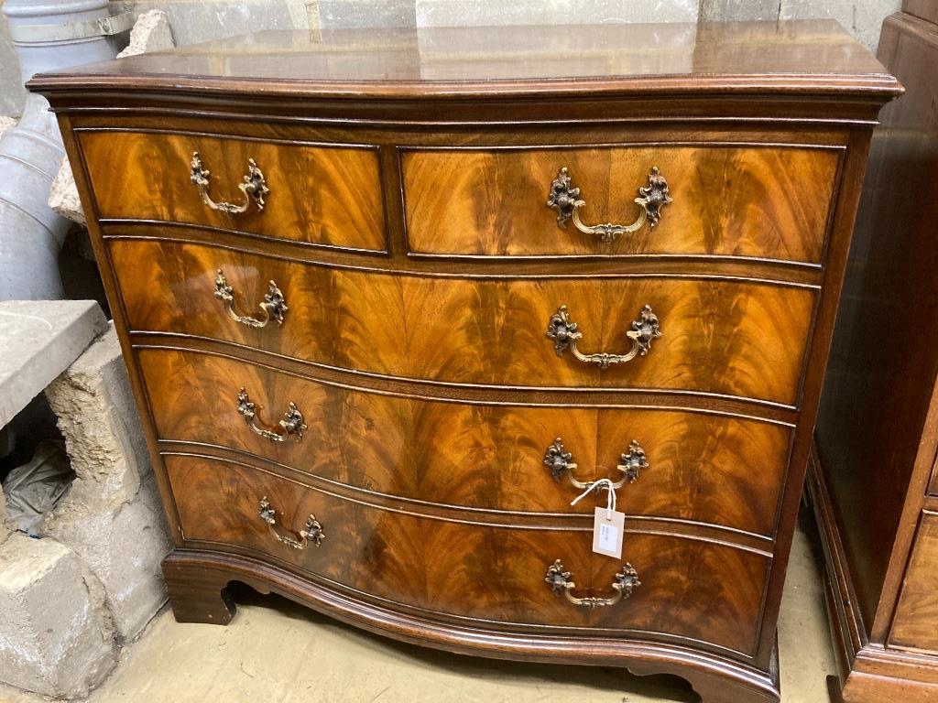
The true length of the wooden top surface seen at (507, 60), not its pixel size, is 837 mm.
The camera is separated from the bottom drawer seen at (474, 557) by 1280 mm.
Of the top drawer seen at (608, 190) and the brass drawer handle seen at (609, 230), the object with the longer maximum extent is the top drawer.
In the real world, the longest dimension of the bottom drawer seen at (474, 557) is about 670 mm.
